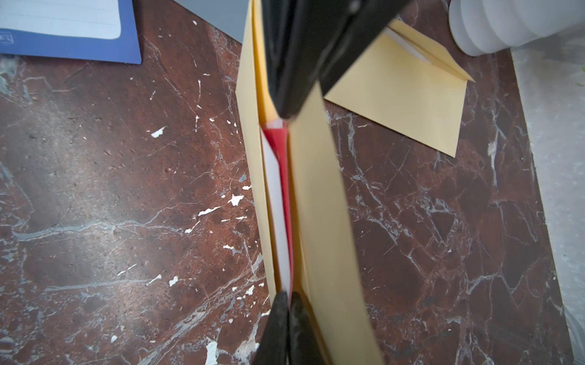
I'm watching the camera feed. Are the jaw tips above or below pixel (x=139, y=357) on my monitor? In the picture, the jaw tips are above pixel (x=139, y=357).
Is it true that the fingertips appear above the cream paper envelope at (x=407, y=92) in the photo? No.
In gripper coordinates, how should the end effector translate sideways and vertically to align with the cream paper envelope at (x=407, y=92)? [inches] To line the gripper up with the cream paper envelope at (x=407, y=92) in its own frame, it should move 5.9 inches to the right and 2.7 inches up.
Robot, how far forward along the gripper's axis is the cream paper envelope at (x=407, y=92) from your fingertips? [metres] Roughly 0.218 metres.
